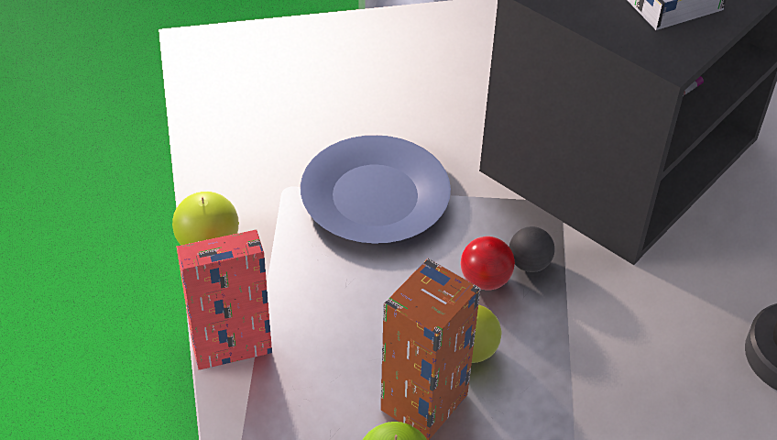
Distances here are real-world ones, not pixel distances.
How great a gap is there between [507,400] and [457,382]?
8.4cm

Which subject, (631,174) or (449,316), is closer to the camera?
(449,316)

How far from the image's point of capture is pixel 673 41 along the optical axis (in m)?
1.39

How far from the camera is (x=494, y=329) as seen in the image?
140.9cm

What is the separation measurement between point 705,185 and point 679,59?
12.39 inches

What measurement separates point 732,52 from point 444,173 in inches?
16.10

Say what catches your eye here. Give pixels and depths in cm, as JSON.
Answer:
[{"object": "plate", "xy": [375, 189], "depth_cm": 162.7}]

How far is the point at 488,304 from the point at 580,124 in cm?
24.7

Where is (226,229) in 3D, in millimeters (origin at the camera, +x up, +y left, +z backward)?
(-12, 200, -1505)

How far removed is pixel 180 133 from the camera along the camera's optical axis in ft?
5.57

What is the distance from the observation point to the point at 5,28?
10.410 ft

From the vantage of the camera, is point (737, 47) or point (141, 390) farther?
point (141, 390)

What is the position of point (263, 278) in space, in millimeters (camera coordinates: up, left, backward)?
(-64, 138, -1342)

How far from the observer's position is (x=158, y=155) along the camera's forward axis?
2.87 metres

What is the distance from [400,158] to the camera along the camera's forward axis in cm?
165.9

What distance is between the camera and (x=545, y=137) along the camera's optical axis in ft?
5.01

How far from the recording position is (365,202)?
161.0 cm

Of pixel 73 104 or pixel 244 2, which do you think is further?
pixel 244 2
